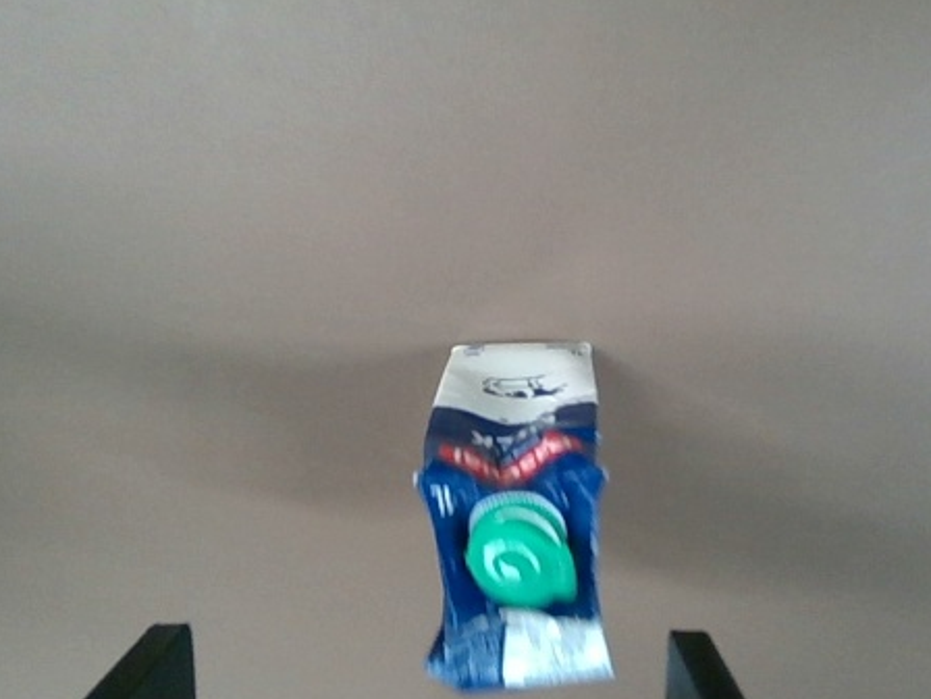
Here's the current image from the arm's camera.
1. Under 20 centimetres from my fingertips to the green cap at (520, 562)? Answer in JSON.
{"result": true}
